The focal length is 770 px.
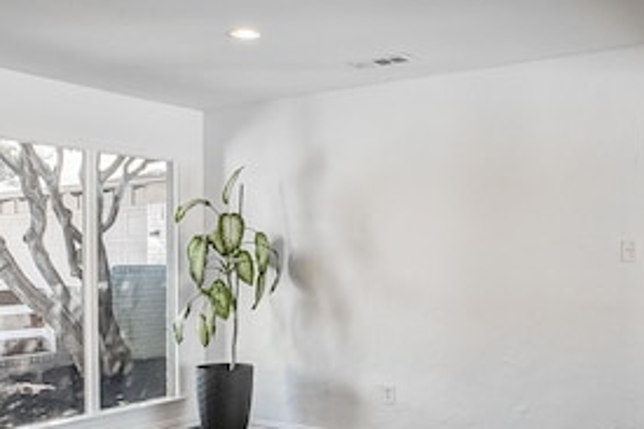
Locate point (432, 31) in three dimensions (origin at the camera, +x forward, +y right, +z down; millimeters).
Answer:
(3960, 564, -918)

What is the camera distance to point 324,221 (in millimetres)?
5367

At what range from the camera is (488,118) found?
4.70 metres

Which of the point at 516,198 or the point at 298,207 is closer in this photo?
the point at 516,198

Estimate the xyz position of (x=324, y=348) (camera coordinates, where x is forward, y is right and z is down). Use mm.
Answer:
(5337, 23, 936)

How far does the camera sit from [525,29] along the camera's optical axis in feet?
12.9

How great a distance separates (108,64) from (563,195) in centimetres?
273

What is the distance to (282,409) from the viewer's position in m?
5.52

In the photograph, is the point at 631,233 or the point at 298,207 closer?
the point at 631,233

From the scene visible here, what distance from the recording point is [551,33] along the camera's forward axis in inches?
158

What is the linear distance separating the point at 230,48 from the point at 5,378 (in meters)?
2.37

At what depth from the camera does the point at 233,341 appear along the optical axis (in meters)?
5.50

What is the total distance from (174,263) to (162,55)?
192 cm

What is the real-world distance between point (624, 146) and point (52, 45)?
3122 mm

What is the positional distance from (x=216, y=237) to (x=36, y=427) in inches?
66.4

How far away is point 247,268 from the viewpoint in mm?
5392

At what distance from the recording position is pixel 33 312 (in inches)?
190

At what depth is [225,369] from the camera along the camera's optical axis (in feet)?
17.0

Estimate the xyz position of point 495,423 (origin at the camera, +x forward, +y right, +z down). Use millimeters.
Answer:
(4559, 1052, 1263)

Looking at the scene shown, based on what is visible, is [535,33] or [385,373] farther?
[385,373]

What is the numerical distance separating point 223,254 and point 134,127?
1092mm
